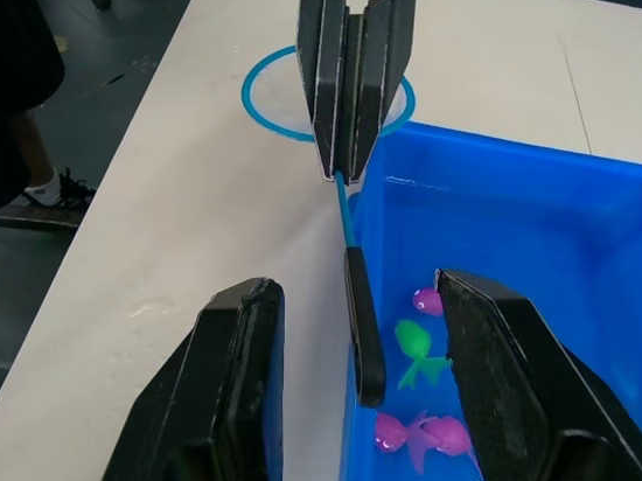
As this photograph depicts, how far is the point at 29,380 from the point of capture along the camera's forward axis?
232mm

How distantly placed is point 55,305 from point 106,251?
0.041 metres

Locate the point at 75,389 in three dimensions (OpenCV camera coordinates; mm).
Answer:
(-124, 75, 229)

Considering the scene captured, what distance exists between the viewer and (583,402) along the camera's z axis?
0.190ft

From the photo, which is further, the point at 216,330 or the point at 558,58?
the point at 558,58

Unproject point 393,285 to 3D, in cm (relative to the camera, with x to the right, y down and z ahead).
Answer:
(4.4, 2.7, 27.4)

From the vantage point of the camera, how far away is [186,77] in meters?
0.376

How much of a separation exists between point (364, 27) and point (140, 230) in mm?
208

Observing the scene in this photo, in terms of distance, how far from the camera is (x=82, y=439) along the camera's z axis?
0.713 feet

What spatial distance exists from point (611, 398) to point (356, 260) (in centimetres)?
6.5

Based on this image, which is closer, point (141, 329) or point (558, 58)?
point (141, 329)

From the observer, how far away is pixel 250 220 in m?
0.294

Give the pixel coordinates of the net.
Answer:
(281, 92)

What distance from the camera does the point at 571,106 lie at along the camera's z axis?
426mm

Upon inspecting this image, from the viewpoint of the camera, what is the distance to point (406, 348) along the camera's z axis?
24.1 cm

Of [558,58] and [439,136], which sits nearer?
[439,136]

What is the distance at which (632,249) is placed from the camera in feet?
0.921

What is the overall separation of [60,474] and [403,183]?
0.803ft
